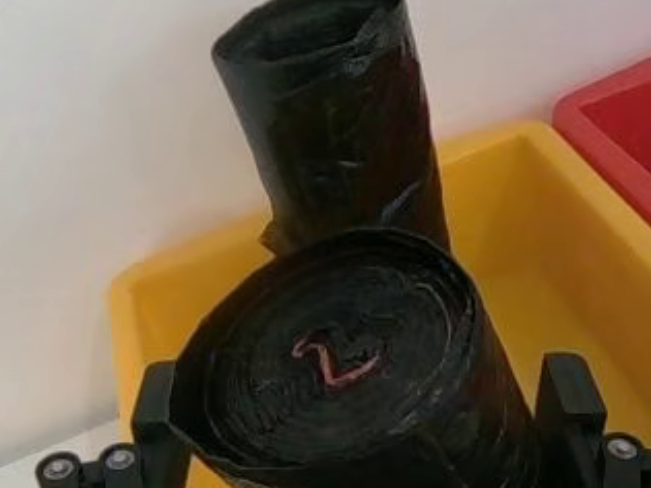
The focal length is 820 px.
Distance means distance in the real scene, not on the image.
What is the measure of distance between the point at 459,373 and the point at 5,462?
0.30 metres

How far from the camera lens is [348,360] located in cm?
12.5

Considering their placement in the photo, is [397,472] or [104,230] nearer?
[397,472]

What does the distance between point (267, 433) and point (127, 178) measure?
7.55 inches

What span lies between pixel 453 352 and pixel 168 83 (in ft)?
0.62

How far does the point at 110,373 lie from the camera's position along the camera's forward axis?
34.6 cm

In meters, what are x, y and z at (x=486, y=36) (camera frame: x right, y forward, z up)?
(0.060, 0.307, 0.077)

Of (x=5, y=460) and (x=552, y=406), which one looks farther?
(x=5, y=460)

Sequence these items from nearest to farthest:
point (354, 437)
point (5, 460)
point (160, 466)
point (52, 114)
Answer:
point (354, 437) < point (160, 466) < point (52, 114) < point (5, 460)

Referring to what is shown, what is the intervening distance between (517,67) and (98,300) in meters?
0.19

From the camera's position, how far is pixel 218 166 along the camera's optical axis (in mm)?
303

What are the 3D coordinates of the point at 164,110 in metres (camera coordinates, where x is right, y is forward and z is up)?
(-0.055, 0.282, 0.045)

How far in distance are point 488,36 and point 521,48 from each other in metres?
0.02

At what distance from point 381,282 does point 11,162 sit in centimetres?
18.2

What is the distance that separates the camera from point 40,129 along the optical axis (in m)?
0.27

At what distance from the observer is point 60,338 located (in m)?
0.33

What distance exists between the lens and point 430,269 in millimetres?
135

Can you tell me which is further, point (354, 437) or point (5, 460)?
point (5, 460)

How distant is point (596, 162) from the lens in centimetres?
30.0

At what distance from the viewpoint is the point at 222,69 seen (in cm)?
20.5

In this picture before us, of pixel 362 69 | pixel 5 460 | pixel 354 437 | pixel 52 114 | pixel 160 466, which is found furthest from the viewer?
pixel 5 460

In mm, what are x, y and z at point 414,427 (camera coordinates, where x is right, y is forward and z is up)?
(12, 109, -25)

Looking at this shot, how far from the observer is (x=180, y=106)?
28.3cm
